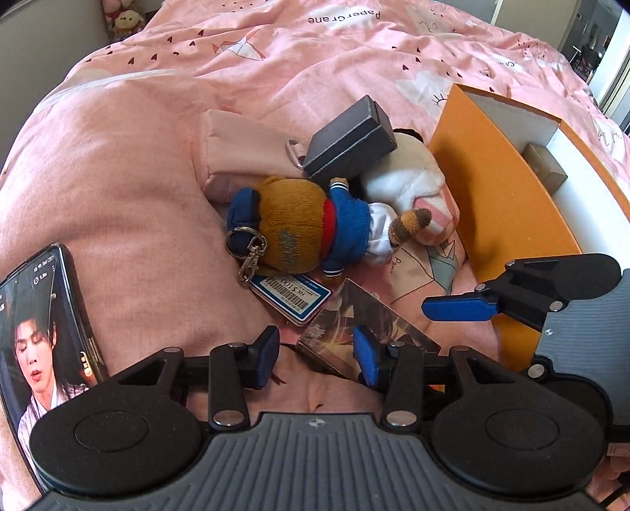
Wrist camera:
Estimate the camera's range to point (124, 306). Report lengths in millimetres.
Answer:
Close to 110mm.
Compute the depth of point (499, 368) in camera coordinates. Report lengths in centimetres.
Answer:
Roughly 7.4cm.
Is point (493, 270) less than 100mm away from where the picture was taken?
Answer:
No.
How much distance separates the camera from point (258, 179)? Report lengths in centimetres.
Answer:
22.0cm from the camera.
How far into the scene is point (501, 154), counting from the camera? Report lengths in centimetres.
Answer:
Estimated at 19.8cm.
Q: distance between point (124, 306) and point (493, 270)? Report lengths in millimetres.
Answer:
Around 271mm, point to point.
